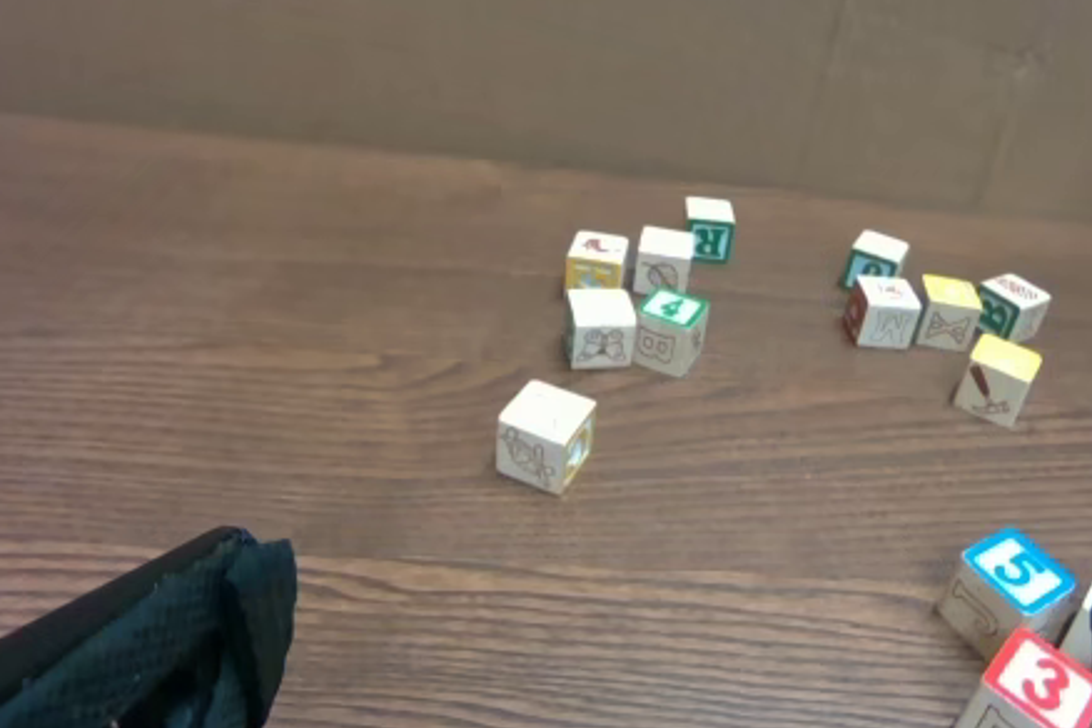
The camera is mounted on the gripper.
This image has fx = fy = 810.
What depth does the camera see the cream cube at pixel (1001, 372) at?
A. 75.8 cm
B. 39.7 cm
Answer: B. 39.7 cm
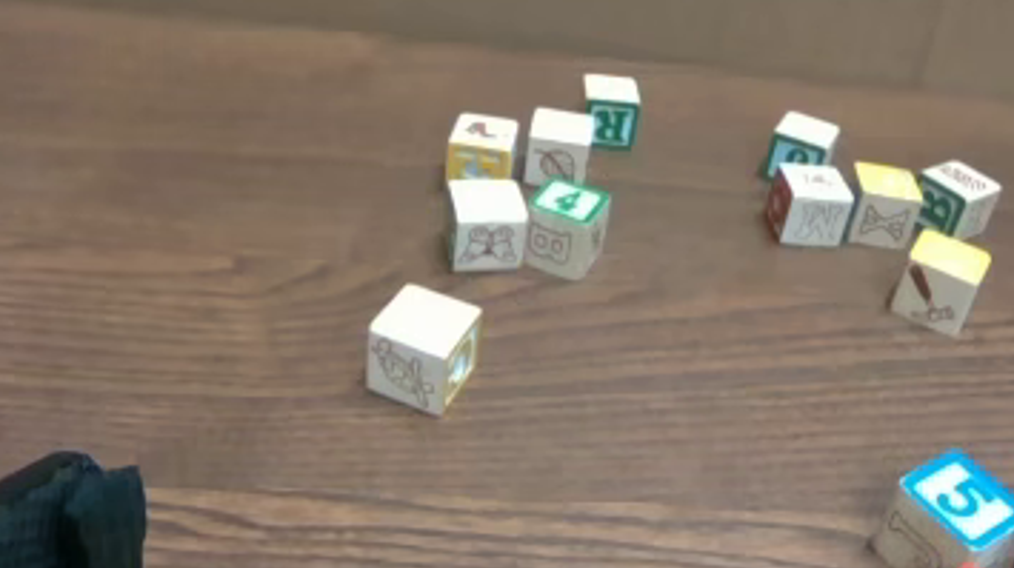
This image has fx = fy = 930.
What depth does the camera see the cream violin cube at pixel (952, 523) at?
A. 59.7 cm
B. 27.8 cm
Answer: B. 27.8 cm
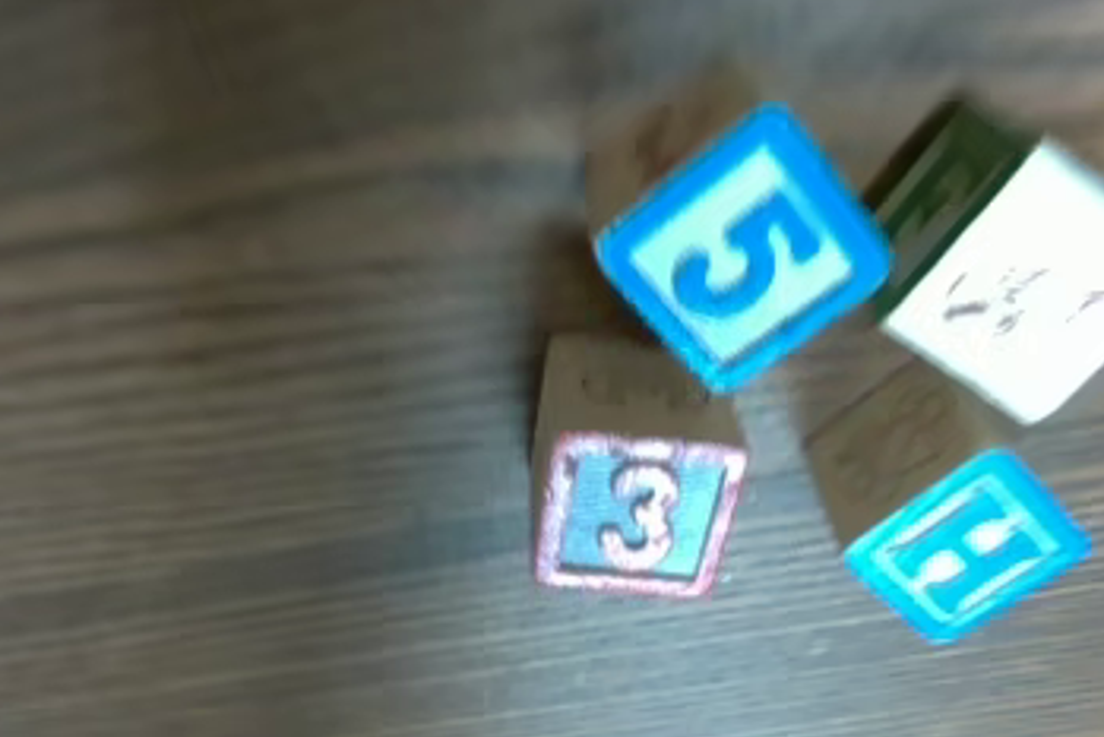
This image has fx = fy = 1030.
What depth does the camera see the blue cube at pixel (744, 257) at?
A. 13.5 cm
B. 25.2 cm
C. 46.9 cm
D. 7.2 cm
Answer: A. 13.5 cm
